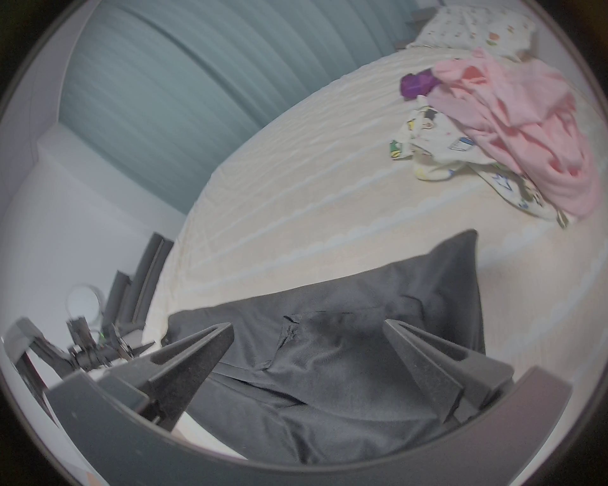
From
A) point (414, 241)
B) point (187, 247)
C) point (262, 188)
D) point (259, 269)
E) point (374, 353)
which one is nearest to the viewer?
point (374, 353)

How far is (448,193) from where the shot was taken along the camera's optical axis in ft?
0.457

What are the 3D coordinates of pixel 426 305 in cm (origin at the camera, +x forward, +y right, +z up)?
(10.6, 9.5, -4.8)

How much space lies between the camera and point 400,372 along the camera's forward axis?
0.298 ft

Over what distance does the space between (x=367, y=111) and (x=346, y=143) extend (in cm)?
13.2

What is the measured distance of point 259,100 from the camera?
1.007m

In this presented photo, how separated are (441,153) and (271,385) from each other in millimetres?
297

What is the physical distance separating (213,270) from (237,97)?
138.5cm

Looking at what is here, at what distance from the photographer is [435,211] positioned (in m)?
0.142

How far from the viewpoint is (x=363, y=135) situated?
27.0 centimetres

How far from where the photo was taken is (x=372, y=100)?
12.85 inches

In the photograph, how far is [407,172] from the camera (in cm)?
18.1

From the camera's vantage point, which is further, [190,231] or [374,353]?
[190,231]

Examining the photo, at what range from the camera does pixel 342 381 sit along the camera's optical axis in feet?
0.356

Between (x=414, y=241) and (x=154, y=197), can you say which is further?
(x=154, y=197)

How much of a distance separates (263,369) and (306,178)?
1.016ft

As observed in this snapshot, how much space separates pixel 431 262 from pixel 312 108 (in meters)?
0.736

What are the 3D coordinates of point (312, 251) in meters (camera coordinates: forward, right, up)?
(0.213, 0.012, -0.010)

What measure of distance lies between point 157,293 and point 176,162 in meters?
1.524

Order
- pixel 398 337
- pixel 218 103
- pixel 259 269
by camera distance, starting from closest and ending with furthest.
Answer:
1. pixel 398 337
2. pixel 259 269
3. pixel 218 103

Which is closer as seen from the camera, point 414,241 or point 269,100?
point 414,241

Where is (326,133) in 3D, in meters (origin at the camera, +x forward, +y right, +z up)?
(0.357, 0.057, 0.266)

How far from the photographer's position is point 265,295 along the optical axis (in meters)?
0.220
